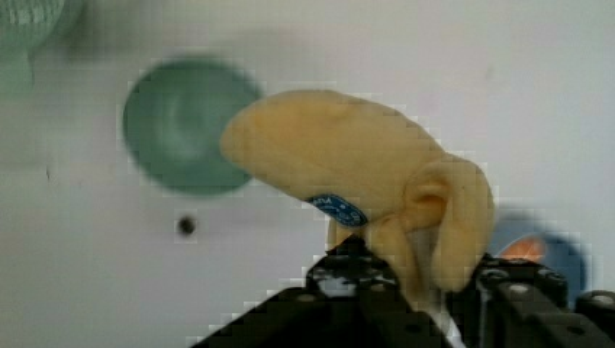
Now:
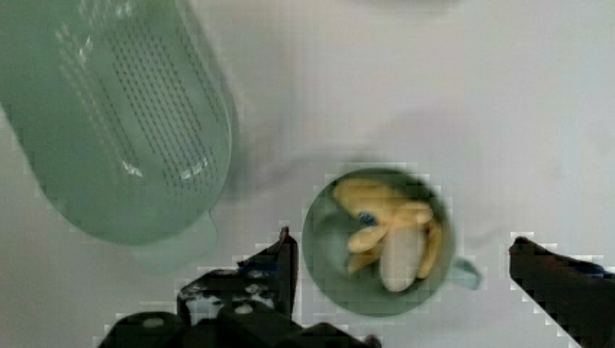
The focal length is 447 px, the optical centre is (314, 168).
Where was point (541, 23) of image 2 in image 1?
out of view
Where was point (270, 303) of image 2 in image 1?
on the gripper
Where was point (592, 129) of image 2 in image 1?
out of view
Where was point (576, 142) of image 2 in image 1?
out of view
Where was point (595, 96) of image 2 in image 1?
out of view
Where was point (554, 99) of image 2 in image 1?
out of view
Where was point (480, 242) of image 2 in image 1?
out of view
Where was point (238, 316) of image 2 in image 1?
on the gripper
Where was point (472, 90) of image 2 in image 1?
out of view
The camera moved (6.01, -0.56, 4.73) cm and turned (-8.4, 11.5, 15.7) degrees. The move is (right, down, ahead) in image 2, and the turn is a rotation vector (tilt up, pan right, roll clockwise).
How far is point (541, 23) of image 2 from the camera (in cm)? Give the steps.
Match in image 1: out of view, so can't triangulate
Depth by eye ~ 37.1 cm
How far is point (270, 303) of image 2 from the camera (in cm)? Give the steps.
Match in image 1: it moves with the camera, so can't triangulate
Depth by eye ~ 10.9 cm
